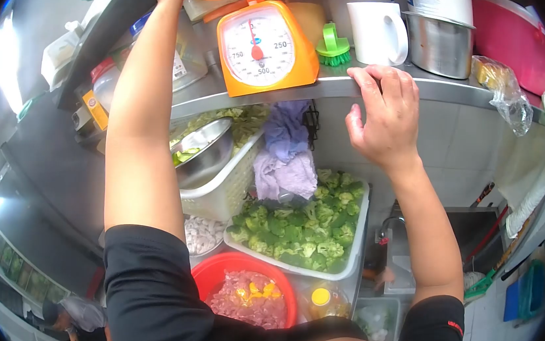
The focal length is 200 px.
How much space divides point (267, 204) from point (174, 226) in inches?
19.61

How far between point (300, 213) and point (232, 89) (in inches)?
16.52

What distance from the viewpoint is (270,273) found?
0.644 m

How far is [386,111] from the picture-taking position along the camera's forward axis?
0.639ft

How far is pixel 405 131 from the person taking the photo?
0.662 ft

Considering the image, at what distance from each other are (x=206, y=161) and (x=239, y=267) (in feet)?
1.802

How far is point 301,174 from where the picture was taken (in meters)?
0.399

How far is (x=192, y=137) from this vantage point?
429 mm

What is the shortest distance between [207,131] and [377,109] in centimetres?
32.1

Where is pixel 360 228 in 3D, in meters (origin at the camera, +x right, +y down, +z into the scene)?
(0.245, 0.161, 0.510)

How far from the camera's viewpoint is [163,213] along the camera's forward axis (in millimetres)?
164

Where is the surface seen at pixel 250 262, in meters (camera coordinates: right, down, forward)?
(-0.077, 0.331, 0.675)

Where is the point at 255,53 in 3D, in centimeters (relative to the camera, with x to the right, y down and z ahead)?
(-2.1, -14.8, 22.4)

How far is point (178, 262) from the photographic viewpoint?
0.148m

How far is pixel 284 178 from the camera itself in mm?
403

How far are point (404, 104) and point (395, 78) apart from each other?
32 millimetres

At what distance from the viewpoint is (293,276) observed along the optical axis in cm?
71.0
